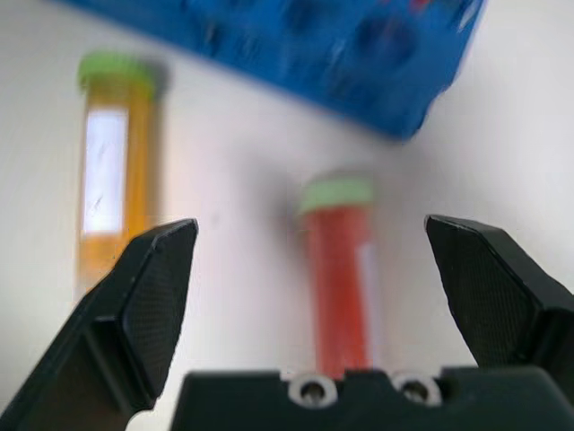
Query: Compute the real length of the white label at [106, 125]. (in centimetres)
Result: 5.3 centimeters.
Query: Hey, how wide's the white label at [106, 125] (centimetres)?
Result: 1.6 centimeters.
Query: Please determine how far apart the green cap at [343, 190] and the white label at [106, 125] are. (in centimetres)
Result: 10.7 centimeters.
